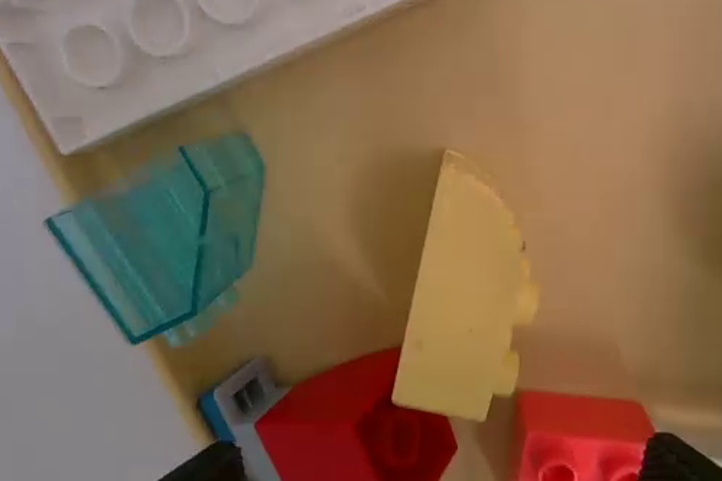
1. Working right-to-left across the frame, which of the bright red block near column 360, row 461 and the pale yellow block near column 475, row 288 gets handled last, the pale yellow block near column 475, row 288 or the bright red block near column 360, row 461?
the bright red block
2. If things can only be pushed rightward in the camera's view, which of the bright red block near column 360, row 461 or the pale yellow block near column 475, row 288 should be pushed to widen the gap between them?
the pale yellow block
